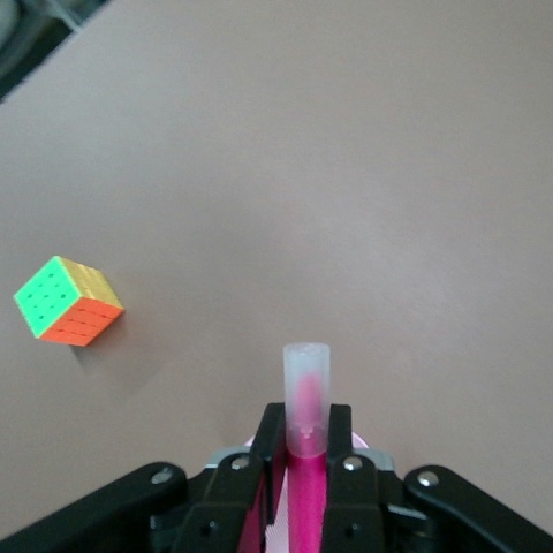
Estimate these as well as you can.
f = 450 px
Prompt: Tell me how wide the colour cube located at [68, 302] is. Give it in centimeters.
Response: Close to 8.9cm.

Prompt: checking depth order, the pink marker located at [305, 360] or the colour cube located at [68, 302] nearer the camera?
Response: The pink marker is closer.

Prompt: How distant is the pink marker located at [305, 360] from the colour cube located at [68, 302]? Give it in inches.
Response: ~14.2in

